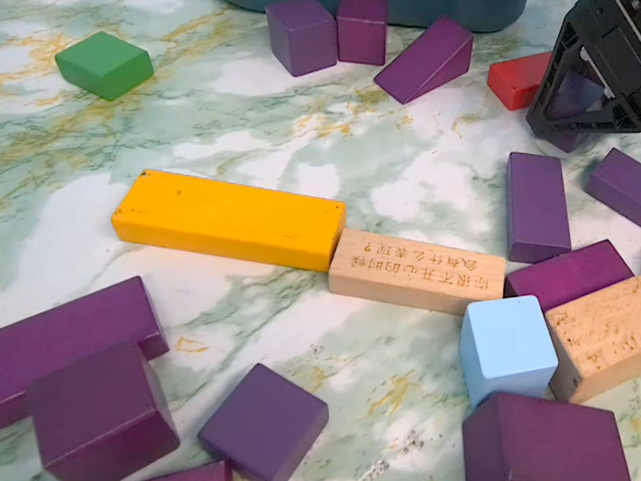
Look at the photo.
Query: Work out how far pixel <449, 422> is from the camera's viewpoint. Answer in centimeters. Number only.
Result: 20.3
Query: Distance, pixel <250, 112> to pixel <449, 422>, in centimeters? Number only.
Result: 19.9
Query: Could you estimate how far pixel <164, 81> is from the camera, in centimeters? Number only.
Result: 33.9
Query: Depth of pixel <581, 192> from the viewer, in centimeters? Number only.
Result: 27.0
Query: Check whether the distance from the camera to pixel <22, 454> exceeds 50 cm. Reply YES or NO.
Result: NO
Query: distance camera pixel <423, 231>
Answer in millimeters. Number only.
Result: 262
